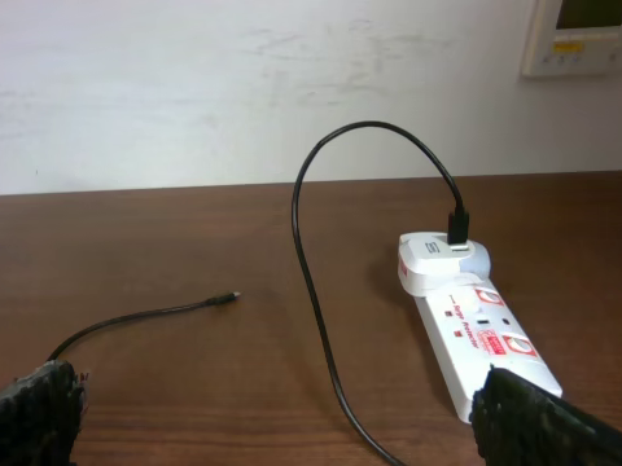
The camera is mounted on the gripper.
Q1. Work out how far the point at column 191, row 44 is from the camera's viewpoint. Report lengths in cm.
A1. 53.1 centimeters

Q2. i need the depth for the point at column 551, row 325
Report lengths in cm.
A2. 36.3 centimeters

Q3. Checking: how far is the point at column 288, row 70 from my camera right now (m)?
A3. 0.558 meters

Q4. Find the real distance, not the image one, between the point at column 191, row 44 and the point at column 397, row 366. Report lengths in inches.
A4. 18.1 inches

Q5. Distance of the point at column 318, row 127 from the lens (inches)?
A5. 23.6 inches

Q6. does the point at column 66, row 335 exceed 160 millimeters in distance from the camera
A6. Yes

